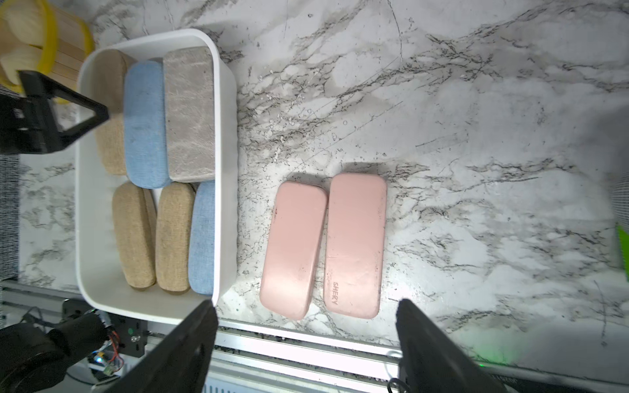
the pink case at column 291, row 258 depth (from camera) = 28.7 centimetres
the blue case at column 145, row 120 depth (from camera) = 29.3 centimetres
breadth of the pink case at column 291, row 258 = 6.9 centimetres
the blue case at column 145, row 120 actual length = 16.6 centimetres
